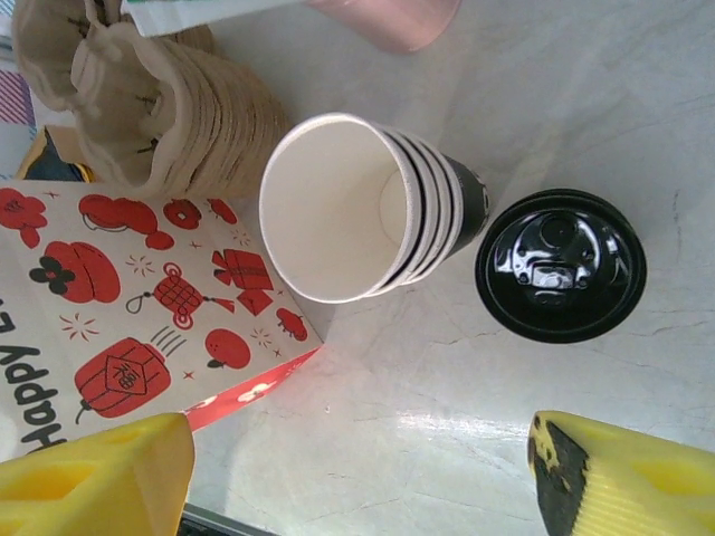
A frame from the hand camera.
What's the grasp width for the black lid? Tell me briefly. My estimate is 89 millimetres.
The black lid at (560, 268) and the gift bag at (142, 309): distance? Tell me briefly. The distance is about 276 millimetres.
